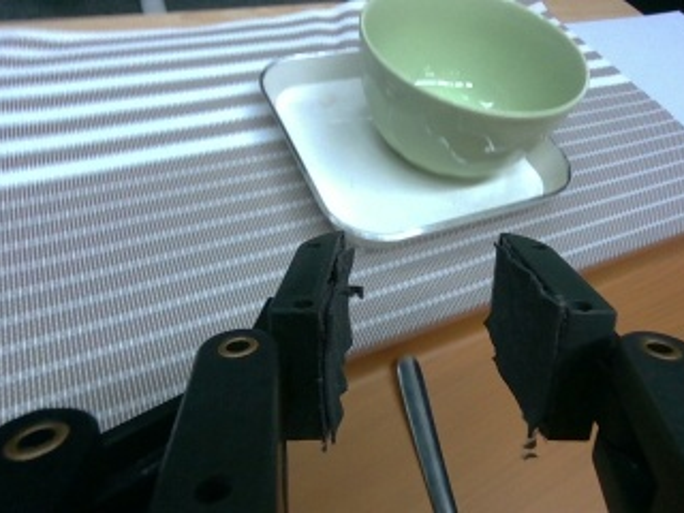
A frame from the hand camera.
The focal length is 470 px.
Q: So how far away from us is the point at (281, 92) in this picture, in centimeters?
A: 29.0cm from the camera.
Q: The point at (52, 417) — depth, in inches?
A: The camera is 2.5in from the point at (52, 417).
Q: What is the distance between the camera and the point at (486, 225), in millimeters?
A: That's 246mm.
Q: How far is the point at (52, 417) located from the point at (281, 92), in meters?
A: It comes to 0.258m.
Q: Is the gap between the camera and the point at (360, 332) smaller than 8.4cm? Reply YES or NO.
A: NO
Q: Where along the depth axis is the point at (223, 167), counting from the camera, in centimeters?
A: Its depth is about 25.4cm.
